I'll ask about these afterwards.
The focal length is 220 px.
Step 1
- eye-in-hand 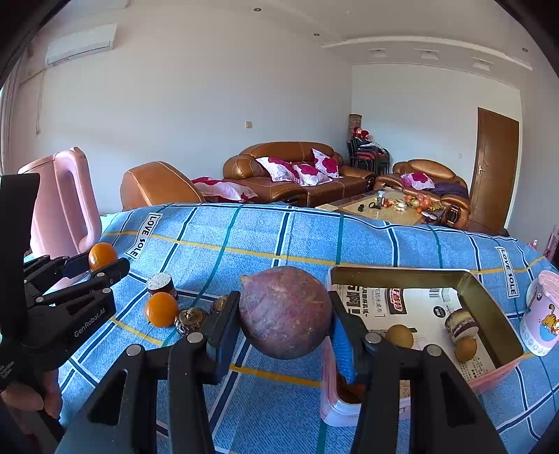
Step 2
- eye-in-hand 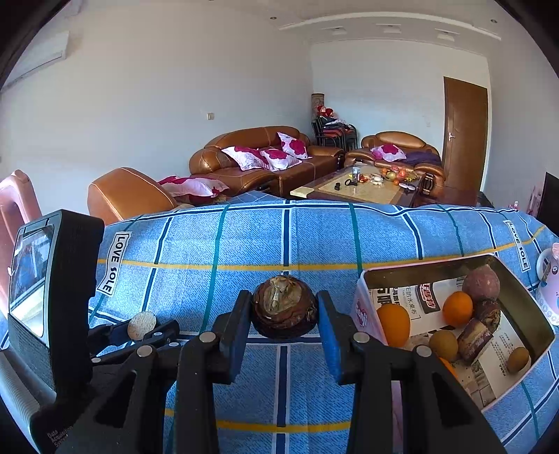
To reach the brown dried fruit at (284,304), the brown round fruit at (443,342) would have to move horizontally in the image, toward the left.
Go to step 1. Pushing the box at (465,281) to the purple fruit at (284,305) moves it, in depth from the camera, closer
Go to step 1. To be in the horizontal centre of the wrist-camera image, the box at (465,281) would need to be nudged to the left.
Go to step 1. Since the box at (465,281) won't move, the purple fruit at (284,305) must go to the right in the image to meet it.
